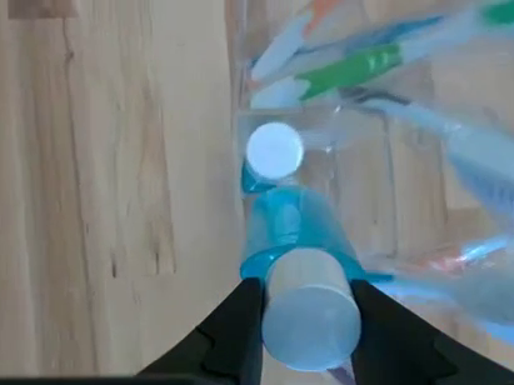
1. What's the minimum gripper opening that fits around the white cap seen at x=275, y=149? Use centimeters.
2 cm.
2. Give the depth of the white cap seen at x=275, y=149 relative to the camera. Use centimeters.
16 cm.
